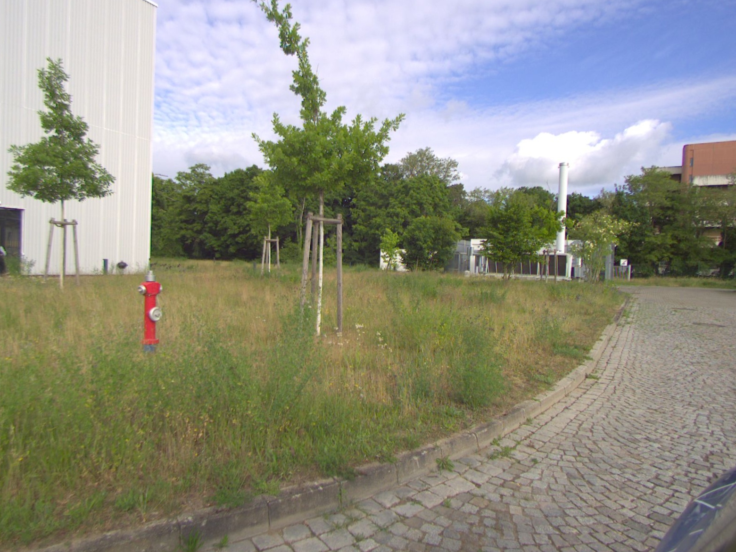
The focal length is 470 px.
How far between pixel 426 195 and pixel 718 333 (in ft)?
165

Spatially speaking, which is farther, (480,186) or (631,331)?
(480,186)

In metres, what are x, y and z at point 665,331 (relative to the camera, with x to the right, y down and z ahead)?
(7.04, 1.26, 11.73)

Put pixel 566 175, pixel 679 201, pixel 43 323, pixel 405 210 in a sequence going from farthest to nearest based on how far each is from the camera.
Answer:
pixel 679 201, pixel 405 210, pixel 566 175, pixel 43 323

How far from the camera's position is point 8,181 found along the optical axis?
12.5 m

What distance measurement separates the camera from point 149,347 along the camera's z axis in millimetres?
6239

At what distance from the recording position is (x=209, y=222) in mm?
77439

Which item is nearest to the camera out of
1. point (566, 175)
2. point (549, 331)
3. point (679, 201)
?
point (549, 331)

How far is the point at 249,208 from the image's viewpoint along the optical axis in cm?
1943

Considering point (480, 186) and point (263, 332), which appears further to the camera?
point (480, 186)

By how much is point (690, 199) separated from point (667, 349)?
6451 centimetres

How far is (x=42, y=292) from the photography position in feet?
33.5

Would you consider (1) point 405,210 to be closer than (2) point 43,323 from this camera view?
No

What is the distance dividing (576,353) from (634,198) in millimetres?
67379

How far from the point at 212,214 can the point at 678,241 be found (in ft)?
224

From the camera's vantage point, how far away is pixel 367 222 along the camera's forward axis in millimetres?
68417

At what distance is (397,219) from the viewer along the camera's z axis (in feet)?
196

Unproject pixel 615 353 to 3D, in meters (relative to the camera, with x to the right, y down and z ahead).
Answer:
(4.37, 1.32, 8.70)

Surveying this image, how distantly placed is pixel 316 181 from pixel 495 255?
51.7 feet

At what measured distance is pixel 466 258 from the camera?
4513cm

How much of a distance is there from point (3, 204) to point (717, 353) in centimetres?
2421

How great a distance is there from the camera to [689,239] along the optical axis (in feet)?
197

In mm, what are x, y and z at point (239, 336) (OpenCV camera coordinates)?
(-2110, 956, 7569)
